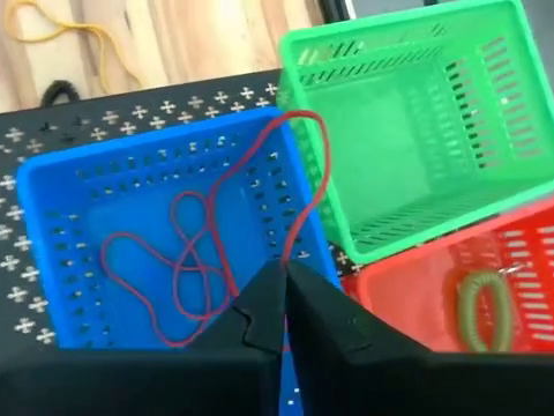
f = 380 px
closer: the blue basket near (x=62, y=232) or the green basket near (x=431, y=116):
the blue basket
camera range to the red basket near (x=534, y=277):
24.7 centimeters
farther from lens, point (x=476, y=212) or point (x=134, y=60):
point (x=134, y=60)
point (x=203, y=320) observed depth:
19.8 centimeters
point (x=462, y=368) depth (from camera):
3.5 centimeters
nearer of point (x=109, y=35) and point (x=346, y=298):
point (x=346, y=298)
point (x=506, y=294) depth from viewpoint:
24.3 centimeters
